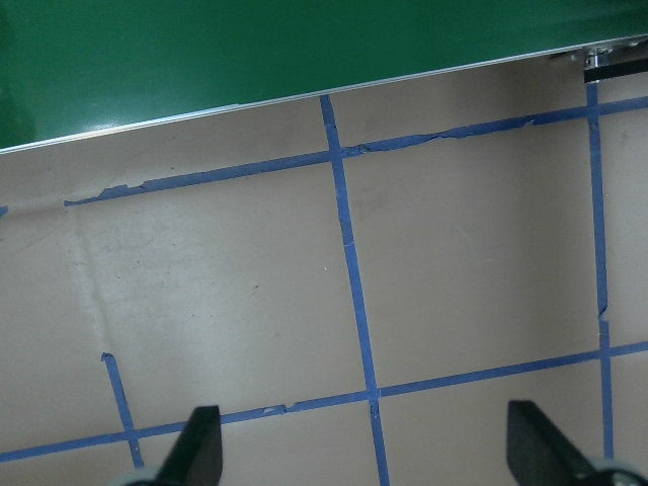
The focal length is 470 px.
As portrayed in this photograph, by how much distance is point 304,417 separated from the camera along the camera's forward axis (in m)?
0.476

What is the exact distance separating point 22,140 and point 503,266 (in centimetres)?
42.1

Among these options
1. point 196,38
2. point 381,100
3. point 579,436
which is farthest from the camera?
point 579,436

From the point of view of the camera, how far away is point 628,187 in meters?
0.442

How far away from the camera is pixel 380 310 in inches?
17.99

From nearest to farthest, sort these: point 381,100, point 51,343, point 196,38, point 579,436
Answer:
point 196,38 → point 381,100 → point 51,343 → point 579,436

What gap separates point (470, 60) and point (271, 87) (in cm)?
14.6

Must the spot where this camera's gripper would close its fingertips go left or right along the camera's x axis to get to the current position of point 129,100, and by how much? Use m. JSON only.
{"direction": "left", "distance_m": 0.156}

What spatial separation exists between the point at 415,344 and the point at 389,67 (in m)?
0.262

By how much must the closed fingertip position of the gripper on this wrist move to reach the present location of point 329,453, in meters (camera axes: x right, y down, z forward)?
(-0.008, 0.158, 0.324)

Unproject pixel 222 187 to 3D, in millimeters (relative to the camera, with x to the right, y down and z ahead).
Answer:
(-95, -50, 429)

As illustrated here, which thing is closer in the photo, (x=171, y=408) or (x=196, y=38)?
(x=196, y=38)

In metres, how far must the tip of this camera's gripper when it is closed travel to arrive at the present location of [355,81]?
0.255

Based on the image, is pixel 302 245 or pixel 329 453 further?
pixel 329 453

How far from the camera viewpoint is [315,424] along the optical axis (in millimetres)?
478

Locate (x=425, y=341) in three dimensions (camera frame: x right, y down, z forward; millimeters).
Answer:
(98, 97, 465)

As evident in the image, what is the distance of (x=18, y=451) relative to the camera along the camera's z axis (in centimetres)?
47.2

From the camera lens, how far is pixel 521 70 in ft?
1.372

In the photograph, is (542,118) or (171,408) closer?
(542,118)

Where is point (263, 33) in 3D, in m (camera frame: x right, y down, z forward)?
(-0.045, -0.150, 0.338)

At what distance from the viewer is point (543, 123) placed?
0.428 metres

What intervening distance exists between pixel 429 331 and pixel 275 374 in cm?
15.7

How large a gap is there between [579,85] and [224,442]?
1.581 feet

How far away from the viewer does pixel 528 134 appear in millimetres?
429

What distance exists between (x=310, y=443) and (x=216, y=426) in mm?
375

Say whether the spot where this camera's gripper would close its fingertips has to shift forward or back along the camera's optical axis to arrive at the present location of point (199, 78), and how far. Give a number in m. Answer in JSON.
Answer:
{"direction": "forward", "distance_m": 0.183}

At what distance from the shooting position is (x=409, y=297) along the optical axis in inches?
17.93
